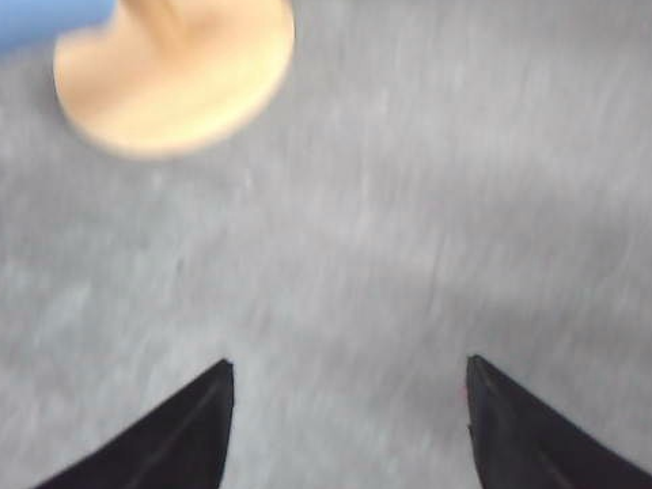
<question>Can you tell me which is farther away, the spot at (x=367, y=334) or the spot at (x=504, y=3)?</question>
<answer>spot at (x=504, y=3)</answer>
<question>What's the distance to the spot at (x=606, y=232) from the camera position, in inches? A rough figure will do.</question>
<answer>11</answer>
<question>Depth reading at the spot at (x=265, y=169), in inches? A rough figure will do.</question>
<answer>13</answer>
